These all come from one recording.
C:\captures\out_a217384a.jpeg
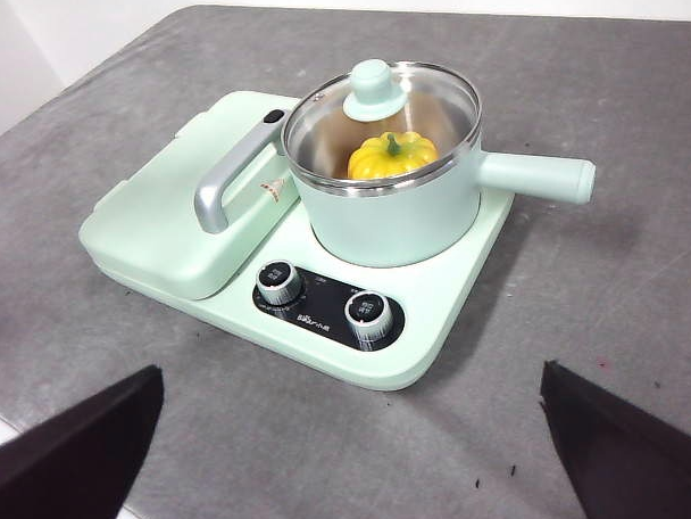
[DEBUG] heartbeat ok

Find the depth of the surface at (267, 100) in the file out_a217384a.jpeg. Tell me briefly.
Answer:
563 mm, roughly.
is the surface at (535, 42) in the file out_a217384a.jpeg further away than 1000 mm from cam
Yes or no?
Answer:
no
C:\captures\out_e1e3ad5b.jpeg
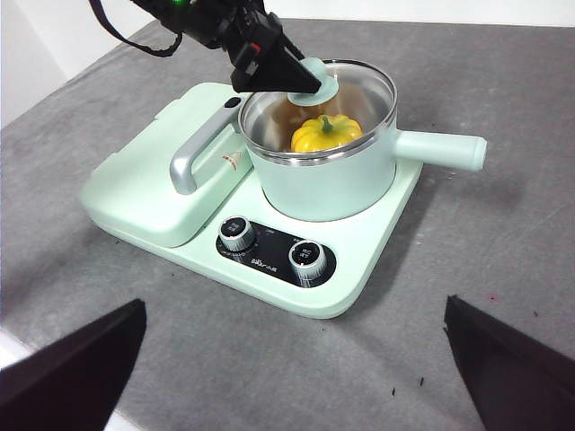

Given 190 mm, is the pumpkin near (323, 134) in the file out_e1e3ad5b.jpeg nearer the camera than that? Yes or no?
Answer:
no
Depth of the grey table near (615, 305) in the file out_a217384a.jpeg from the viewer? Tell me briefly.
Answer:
Around 417 mm.
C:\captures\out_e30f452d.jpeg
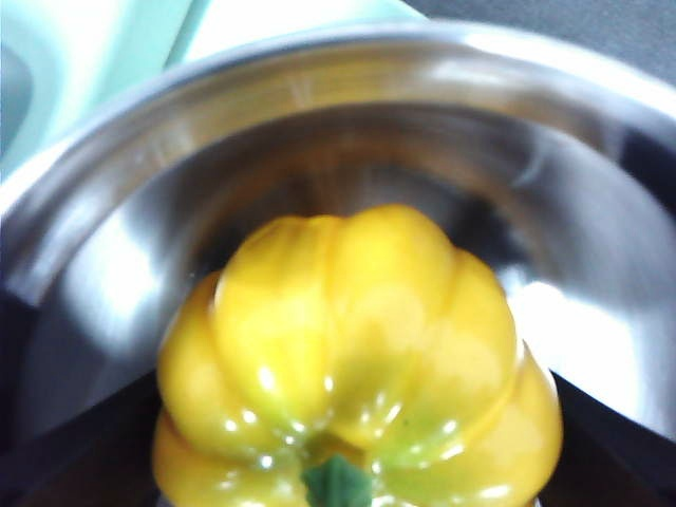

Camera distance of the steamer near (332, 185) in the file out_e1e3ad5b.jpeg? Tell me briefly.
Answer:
Depth: 381 mm.
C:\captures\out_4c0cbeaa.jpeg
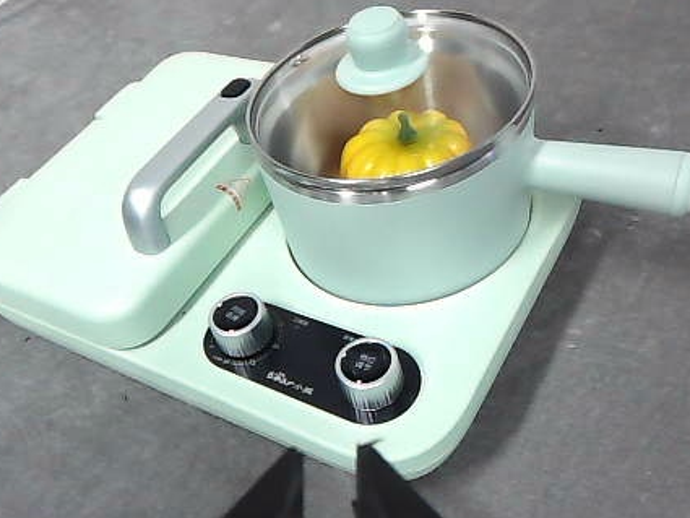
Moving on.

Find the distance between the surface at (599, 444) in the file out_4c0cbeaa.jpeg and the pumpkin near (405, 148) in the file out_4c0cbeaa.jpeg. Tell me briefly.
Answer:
About 198 mm apart.
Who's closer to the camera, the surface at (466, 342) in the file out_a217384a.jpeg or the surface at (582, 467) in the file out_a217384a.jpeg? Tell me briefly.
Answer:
It's the surface at (582, 467) in the file out_a217384a.jpeg.
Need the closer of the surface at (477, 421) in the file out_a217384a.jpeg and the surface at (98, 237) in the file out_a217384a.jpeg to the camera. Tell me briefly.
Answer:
The closer one is the surface at (477, 421) in the file out_a217384a.jpeg.
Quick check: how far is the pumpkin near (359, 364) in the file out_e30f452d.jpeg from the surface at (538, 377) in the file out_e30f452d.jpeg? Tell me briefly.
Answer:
~34 mm
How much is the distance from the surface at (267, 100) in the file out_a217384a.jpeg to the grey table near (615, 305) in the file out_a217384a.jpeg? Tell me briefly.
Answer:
It comes to 399 mm.
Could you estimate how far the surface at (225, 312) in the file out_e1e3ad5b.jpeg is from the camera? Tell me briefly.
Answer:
That's 436 mm.
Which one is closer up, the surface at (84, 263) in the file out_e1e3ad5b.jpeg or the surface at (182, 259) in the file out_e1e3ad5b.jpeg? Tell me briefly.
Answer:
That would be the surface at (182, 259) in the file out_e1e3ad5b.jpeg.
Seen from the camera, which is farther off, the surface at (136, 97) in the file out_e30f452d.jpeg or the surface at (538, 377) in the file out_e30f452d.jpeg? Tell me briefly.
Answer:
It would be the surface at (136, 97) in the file out_e30f452d.jpeg.
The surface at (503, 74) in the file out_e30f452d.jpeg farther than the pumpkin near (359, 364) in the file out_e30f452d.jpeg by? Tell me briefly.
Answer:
It's 42 mm deeper.
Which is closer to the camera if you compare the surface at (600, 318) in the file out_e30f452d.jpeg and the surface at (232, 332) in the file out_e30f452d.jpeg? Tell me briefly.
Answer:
That's the surface at (232, 332) in the file out_e30f452d.jpeg.
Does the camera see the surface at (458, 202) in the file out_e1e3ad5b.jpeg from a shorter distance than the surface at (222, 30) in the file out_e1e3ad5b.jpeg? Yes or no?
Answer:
no
